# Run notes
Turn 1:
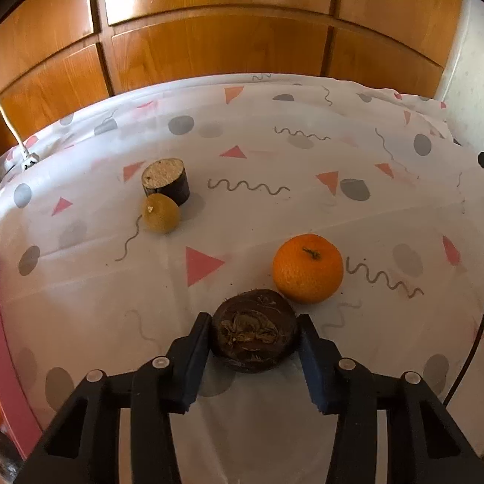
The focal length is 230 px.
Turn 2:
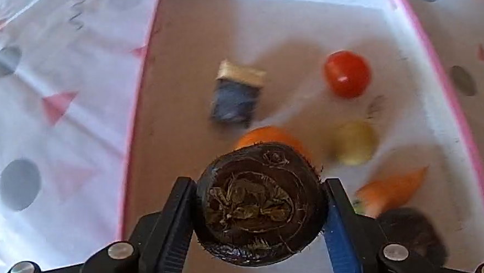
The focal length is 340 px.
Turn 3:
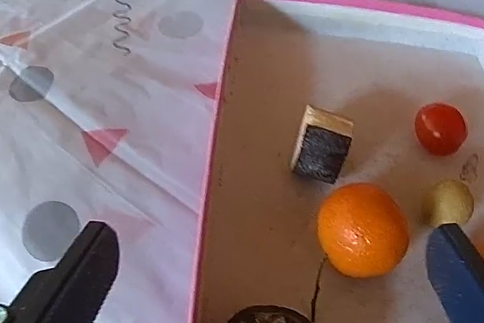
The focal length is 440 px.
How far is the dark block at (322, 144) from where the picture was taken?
around 19.6 cm
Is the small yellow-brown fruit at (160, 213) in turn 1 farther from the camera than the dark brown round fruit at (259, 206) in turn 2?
yes
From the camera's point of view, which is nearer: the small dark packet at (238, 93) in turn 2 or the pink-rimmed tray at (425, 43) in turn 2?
the small dark packet
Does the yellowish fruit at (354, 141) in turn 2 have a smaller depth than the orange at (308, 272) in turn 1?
no
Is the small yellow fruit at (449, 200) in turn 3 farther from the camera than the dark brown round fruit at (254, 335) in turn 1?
yes
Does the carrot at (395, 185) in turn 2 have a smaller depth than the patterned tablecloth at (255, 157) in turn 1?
yes
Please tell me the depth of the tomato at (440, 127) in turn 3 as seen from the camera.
around 22.5 cm
